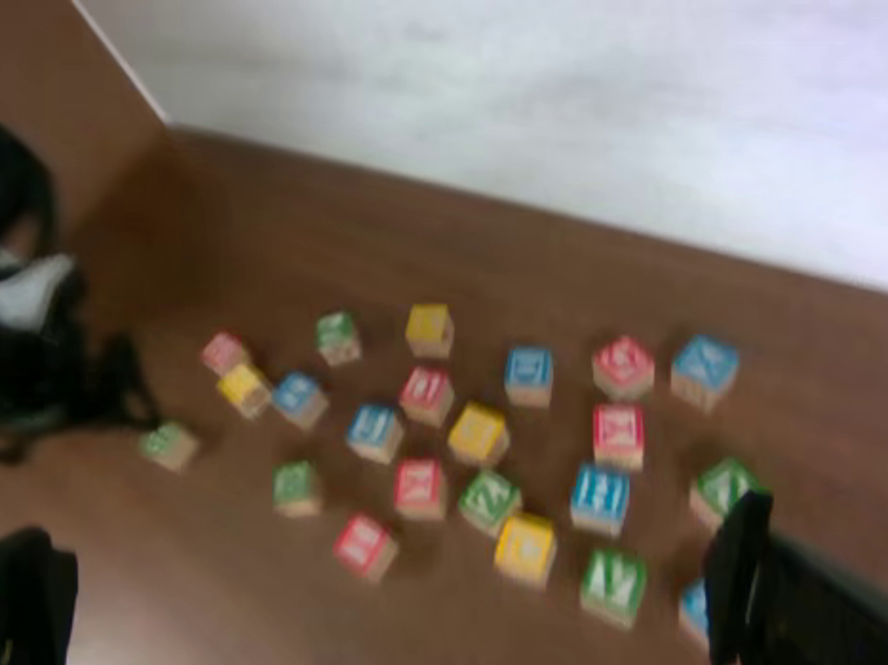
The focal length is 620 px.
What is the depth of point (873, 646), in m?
0.064
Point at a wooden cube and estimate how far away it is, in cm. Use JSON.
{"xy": [428, 396], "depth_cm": 48.3}
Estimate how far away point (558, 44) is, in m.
0.427
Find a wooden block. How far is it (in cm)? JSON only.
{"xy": [366, 550], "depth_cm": 42.9}
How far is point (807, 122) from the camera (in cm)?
36.9
